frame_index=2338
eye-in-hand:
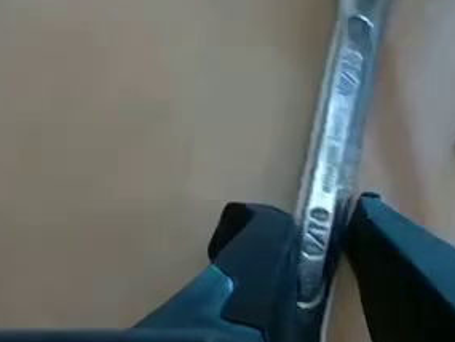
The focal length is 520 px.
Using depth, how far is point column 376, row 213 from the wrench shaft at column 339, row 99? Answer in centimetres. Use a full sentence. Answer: The vector from point column 376, row 213 to the wrench shaft at column 339, row 99 has a length of 2.5 cm.
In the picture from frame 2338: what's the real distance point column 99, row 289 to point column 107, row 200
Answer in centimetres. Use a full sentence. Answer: Taking depth into account, point column 99, row 289 and point column 107, row 200 are 1.7 cm apart.
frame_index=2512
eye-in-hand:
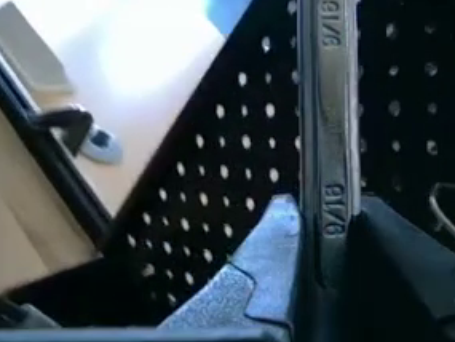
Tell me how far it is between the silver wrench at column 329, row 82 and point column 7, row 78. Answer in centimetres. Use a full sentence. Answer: Measured point to point, the silver wrench at column 329, row 82 and point column 7, row 78 are 55.5 cm apart.
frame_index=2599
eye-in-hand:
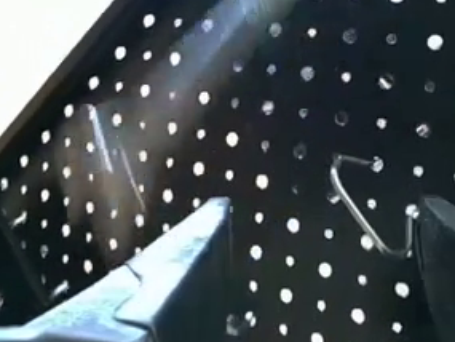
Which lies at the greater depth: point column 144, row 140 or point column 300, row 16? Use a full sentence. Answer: In terms of distance to the camera, between point column 144, row 140 and point column 300, row 16 the larger belongs to point column 144, row 140.
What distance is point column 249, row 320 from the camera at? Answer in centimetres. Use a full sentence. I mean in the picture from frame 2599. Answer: Measured from the camera, point column 249, row 320 is 26.8 cm away.
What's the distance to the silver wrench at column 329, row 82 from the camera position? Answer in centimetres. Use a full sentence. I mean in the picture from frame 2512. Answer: The silver wrench at column 329, row 82 sits 9.6 cm from the camera.
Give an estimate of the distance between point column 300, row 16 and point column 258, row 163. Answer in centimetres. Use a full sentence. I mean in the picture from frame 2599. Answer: From point column 300, row 16 to point column 258, row 163 it is 7.3 cm.
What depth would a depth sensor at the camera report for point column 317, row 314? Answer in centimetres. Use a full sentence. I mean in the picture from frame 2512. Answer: The scene depth at point column 317, row 314 is 8.8 cm.
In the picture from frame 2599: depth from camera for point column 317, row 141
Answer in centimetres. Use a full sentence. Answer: Along the camera's viewing axis, point column 317, row 141 is 23.5 cm out.
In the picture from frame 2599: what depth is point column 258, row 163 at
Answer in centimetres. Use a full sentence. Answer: From the look of it, point column 258, row 163 is 25.1 cm from the camera.
